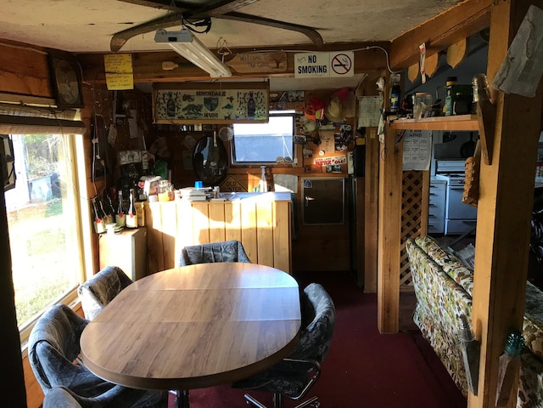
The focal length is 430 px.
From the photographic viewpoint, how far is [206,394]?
283 cm

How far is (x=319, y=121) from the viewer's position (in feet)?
16.0

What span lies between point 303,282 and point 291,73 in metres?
2.48

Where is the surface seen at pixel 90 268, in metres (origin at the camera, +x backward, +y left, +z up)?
(-3.56, 1.51, -0.53)

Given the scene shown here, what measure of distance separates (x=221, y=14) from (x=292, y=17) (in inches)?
17.0

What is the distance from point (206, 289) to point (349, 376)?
1235 millimetres

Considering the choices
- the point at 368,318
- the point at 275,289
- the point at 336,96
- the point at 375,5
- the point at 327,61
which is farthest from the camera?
the point at 336,96

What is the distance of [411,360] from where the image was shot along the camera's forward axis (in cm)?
317

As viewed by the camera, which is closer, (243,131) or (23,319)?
(23,319)

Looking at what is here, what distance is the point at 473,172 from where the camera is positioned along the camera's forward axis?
5.84ft

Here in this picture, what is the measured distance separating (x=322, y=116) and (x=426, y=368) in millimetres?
2813

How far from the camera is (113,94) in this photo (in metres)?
3.85

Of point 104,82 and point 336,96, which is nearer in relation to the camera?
point 104,82

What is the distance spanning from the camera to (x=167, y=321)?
2145mm

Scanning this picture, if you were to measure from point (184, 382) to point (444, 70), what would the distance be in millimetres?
4965

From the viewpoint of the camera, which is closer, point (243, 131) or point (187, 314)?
point (187, 314)

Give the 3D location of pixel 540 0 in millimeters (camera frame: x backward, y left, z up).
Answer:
(-1518, -953, 721)

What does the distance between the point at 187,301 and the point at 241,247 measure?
102 cm

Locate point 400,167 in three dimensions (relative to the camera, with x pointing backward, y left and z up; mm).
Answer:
(-3377, -1021, 285)

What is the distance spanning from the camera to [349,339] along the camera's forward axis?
3500 mm

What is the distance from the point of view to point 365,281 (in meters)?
4.50

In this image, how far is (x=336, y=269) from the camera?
5.14 m

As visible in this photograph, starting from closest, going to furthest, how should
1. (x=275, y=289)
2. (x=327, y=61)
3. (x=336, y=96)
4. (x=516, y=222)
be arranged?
(x=516, y=222)
(x=275, y=289)
(x=327, y=61)
(x=336, y=96)
